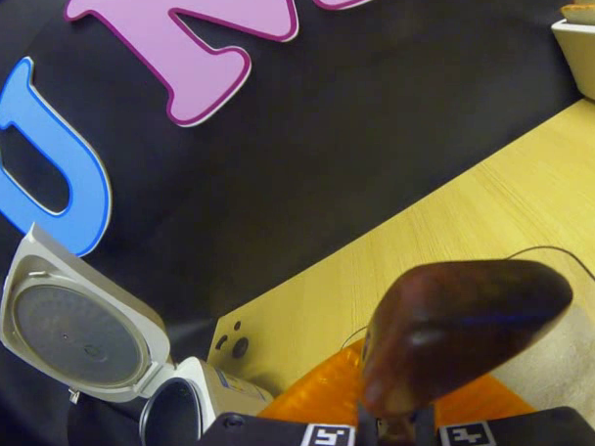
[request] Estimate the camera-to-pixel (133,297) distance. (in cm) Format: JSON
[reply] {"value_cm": 30.6}
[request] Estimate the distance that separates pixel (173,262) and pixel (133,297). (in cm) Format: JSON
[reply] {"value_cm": 22.1}
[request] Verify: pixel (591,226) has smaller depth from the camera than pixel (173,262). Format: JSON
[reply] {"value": true}
